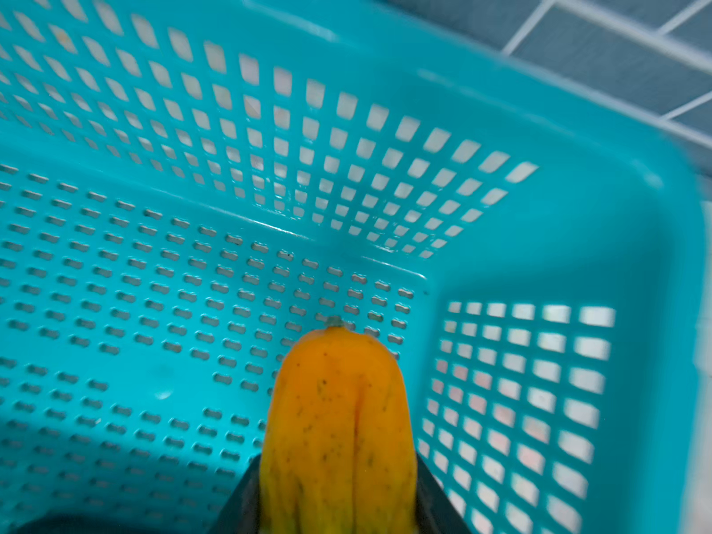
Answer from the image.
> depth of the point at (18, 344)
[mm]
Approximately 141 mm.
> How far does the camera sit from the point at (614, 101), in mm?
Approximately 227 mm.
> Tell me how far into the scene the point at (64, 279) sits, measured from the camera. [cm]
Approximately 15.2 cm.
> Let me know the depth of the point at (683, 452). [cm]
Approximately 8.5 cm.
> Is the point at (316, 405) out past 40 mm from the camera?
Yes.
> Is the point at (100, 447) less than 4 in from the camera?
No.
